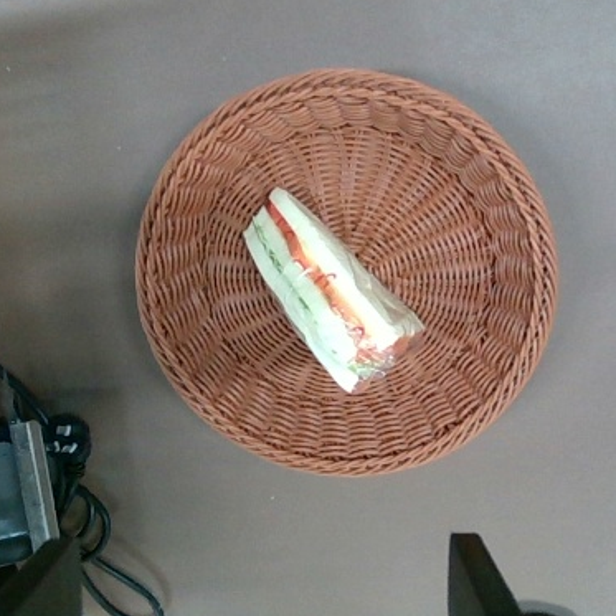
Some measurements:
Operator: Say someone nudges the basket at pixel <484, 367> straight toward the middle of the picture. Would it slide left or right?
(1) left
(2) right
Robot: (1)
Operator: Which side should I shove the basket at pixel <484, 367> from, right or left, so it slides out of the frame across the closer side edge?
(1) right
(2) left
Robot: (2)
